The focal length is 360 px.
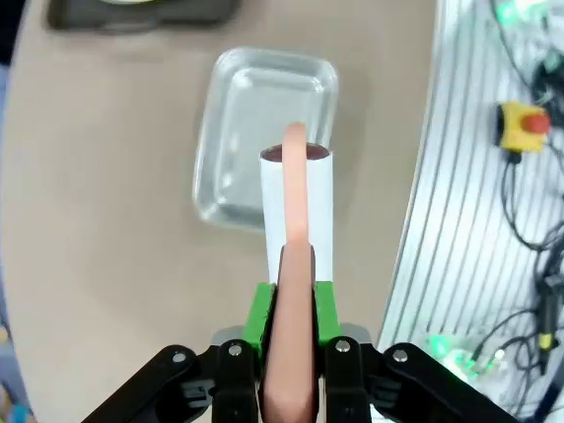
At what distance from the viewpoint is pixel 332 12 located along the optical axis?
38.1 cm

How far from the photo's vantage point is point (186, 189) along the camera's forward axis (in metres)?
0.422

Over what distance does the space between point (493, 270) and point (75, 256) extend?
69.2 centimetres

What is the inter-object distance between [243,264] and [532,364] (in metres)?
0.669

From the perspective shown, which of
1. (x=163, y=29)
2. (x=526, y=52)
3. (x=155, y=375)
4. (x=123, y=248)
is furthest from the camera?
(x=526, y=52)

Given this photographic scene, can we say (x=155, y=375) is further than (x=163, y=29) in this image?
No

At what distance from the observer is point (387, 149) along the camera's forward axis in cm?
40.6

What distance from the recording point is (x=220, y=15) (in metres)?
0.385

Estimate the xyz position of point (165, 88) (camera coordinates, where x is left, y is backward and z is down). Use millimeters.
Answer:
(142, -402, -149)

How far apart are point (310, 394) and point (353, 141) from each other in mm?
342

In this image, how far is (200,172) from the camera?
0.366 metres

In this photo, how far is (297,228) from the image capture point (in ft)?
0.577

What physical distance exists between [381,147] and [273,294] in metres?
0.306

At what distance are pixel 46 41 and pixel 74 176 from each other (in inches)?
8.05

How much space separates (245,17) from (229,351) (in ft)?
1.288

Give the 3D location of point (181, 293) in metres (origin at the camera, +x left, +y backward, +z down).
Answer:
(0.130, -0.446, 0.106)

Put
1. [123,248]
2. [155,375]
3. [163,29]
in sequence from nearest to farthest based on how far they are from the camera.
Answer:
[155,375] → [163,29] → [123,248]

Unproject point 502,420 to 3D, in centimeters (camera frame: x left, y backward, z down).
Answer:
(-5.9, -7.1, 5.6)

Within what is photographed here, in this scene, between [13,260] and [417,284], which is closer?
[13,260]

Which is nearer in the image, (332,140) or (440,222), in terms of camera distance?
(332,140)

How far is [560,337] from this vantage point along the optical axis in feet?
1.884

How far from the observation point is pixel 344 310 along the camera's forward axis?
0.443m

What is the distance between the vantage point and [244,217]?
393 mm
